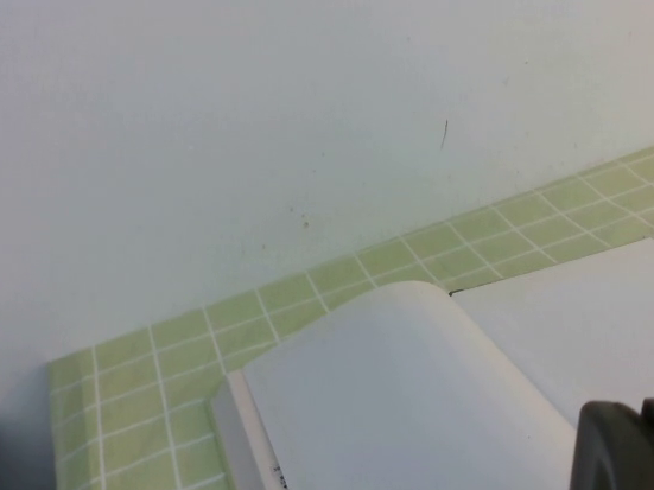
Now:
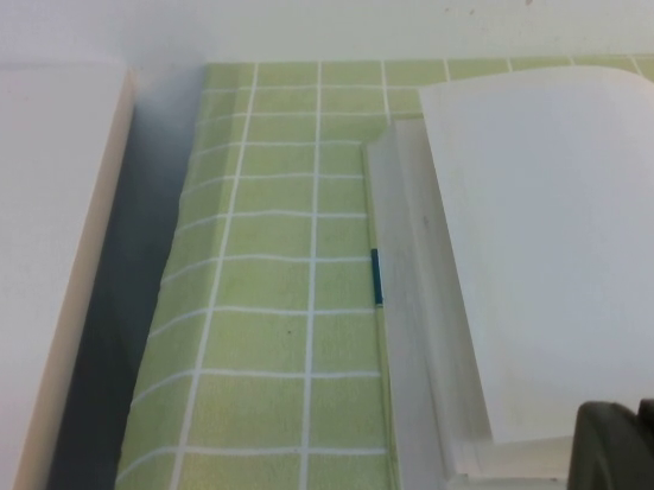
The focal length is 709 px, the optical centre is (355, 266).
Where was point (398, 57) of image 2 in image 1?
[215, 299]
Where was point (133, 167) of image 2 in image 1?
[4, 471]
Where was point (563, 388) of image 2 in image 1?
out of view
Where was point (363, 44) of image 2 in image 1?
[182, 300]
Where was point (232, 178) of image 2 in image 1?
[98, 479]
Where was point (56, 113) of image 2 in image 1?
out of view
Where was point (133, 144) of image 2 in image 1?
out of view
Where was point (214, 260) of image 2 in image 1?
out of view
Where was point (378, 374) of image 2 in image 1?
out of view
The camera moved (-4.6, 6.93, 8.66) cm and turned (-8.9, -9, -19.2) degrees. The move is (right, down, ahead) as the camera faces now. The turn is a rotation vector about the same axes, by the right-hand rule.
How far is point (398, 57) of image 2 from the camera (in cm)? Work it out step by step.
Same point in image 1: (215, 299)
Lens distortion: small
Corrected for the turn = (215, 299) rotated by (8.9, 9, 19.2) degrees = (341, 162)
Parallax in y = 162 - 57 = 105 px
Pixels from centre = 162 - 266 = -104 px
Depth = (focal length * move down - pixels from centre * move ahead) / parallax = (709 * 6.93 - (-104) * 8.66) / 105 = (4913.37 - (-900.64)) / 105 = 5814.01 / 105 = 55.4 cm
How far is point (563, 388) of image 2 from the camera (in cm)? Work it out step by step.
Same point in image 1: out of view, so can't triangulate
Estimated depth ≈ 27.7 cm
